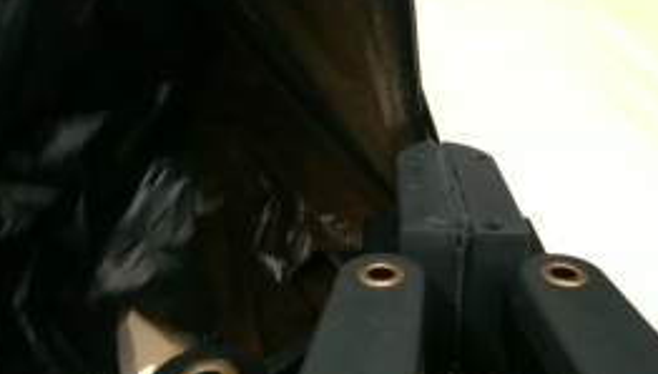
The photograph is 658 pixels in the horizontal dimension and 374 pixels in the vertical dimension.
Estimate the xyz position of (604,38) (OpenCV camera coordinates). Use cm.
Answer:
(20.4, -11.0, 37.8)

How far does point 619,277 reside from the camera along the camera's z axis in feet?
0.948

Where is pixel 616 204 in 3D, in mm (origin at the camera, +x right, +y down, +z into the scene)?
(173, 11, 311)

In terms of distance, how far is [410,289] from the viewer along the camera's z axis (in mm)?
68

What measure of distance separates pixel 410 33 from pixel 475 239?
0.078 m

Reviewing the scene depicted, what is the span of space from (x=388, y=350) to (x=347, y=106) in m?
0.108

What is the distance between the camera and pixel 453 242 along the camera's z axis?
0.082 m

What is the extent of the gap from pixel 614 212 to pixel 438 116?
0.125 metres

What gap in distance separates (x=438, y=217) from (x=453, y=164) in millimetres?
31

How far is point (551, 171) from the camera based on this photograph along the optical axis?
32.7 cm

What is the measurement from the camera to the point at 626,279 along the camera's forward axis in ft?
0.945

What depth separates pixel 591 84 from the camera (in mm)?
358

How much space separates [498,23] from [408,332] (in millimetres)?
381

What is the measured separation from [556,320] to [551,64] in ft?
1.152

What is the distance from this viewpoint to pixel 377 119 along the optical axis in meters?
0.152

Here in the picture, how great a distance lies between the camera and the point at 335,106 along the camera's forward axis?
0.161 metres

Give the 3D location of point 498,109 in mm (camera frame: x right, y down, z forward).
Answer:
(115, -52, 355)

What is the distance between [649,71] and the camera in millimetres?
358
